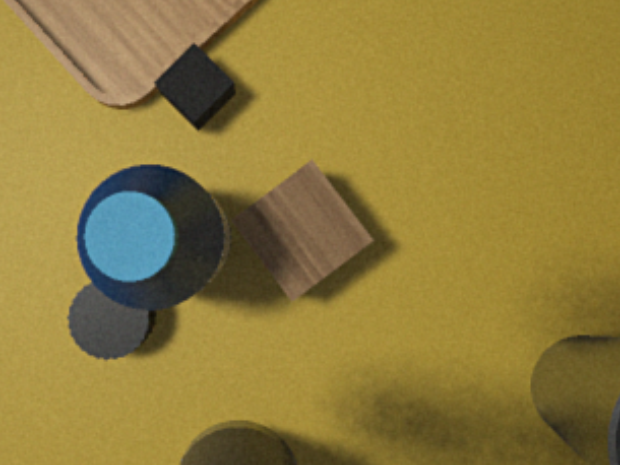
Tell me how far into the scene the surface at (64, 425) sits, measured from the camera. Report lengths in centimetres.
around 37.8 cm
What depth does the camera see the block at (196, 86) at (centimetres)?
around 35.8 cm
Q: distance between the surface at (350, 394) and the block at (196, 86) (centimetres)?
around 18.2 cm
Distance, the cube at (301, 230) to the surface at (64, 425) (centimetres)?
around 17.0 cm
Report the depth value at the cap at (106, 325). Report lengths in centimetres.
around 35.2 cm
depth of the surface at (322, 78)
Report lengths in centimetres.
around 39.1 cm
Depth to the cube at (301, 230), please. Report lengths in centimetres.
around 34.1 cm
